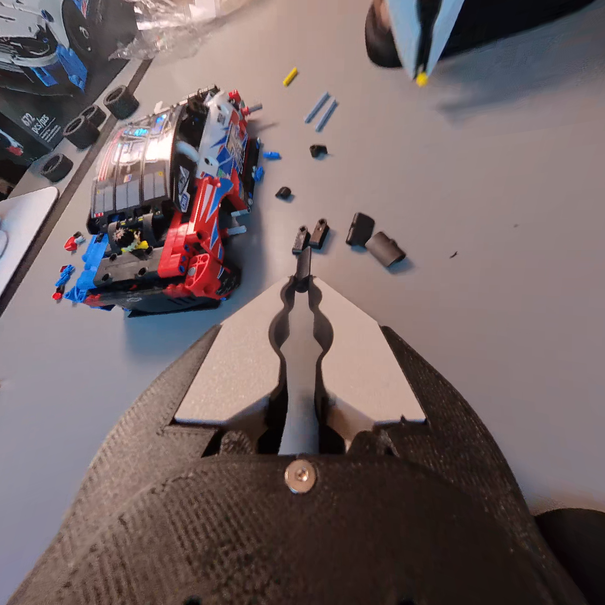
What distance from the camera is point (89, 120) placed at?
0.382 metres

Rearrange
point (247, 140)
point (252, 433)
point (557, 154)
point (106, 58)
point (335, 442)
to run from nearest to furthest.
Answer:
1. point (252, 433)
2. point (335, 442)
3. point (557, 154)
4. point (247, 140)
5. point (106, 58)

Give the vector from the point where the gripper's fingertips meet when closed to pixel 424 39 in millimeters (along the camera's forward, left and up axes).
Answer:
(37, -91, 181)

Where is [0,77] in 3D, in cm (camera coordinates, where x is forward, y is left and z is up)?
(35.9, 42.6, 31.8)

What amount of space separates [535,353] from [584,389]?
0.022 meters

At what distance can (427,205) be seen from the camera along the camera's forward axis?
175 millimetres

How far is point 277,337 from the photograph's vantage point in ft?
0.334

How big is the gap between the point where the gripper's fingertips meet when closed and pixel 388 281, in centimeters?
5.6

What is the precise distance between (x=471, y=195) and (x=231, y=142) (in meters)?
0.194

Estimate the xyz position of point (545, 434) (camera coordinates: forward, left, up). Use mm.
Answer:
(113, -109, -59)

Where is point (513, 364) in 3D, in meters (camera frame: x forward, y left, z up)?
(0.127, -0.106, -0.031)

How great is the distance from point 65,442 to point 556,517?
0.289 metres

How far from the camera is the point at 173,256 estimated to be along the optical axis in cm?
16.2

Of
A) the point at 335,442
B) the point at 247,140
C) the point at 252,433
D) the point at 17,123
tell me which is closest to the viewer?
the point at 252,433

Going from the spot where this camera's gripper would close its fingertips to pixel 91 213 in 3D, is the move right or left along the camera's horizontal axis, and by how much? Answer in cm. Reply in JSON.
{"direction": "left", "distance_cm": 15.5}

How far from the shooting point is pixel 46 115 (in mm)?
406

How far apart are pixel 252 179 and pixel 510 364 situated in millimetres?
235

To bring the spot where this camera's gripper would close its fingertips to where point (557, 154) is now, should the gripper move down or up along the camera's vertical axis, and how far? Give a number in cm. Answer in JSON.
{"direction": "up", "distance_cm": 7.9}

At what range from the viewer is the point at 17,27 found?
0.359 meters

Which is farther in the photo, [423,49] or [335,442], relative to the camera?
[423,49]

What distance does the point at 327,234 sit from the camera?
7.53 inches

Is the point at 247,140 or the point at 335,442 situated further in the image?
the point at 247,140

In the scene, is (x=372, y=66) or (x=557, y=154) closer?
(x=557, y=154)

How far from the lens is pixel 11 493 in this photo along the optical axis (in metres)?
0.183

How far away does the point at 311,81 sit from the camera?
27.3 cm

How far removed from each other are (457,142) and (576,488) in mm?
211
